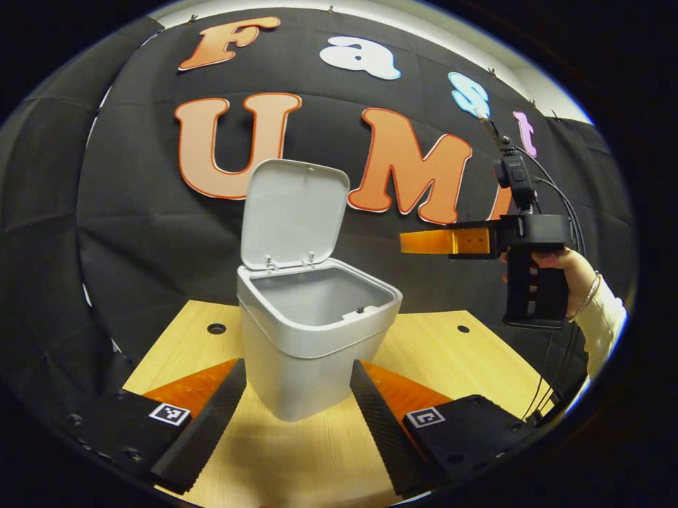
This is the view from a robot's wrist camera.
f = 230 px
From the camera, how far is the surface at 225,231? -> Around 54.4 centimetres.
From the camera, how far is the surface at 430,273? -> Around 73.7 centimetres.
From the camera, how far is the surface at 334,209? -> Around 43.6 centimetres.
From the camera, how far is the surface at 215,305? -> Around 67.4 centimetres.
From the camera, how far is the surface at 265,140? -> Around 43.7 centimetres.
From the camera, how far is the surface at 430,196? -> Around 59.5 centimetres.
